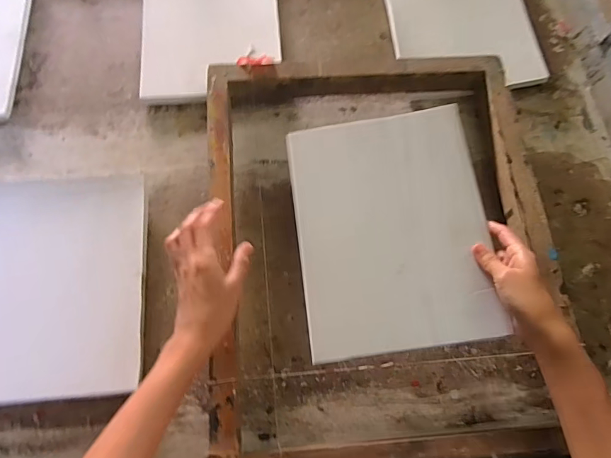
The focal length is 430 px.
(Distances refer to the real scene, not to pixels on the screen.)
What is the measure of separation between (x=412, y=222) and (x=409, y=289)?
0.251 feet

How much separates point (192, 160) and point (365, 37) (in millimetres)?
327

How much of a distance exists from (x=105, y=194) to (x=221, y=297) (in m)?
0.25

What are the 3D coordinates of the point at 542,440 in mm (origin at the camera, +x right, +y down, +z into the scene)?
(232, 207, 399)

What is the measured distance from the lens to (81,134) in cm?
59.8

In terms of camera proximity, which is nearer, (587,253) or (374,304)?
(374,304)

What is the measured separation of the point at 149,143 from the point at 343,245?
311 mm

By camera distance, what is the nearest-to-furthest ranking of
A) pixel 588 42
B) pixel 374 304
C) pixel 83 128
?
1. pixel 374 304
2. pixel 83 128
3. pixel 588 42

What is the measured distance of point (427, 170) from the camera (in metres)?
0.49

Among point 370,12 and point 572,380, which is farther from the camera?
point 370,12

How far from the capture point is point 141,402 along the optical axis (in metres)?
0.34

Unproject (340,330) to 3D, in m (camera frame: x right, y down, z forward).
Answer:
(0.037, 0.109, 0.447)

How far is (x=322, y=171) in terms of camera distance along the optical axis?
0.51 meters

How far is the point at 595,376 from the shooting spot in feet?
1.15

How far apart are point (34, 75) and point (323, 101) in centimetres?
42.1

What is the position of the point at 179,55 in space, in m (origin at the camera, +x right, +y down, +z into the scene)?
(-0.182, -0.250, 0.636)

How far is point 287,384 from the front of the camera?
0.47 meters

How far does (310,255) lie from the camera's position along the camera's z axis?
47.5 centimetres

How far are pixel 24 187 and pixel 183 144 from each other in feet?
0.67

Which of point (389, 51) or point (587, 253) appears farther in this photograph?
point (389, 51)

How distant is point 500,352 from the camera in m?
0.49

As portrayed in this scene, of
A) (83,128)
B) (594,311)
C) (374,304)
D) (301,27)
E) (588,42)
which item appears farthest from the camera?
(588,42)

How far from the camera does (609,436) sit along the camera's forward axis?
33.7 cm
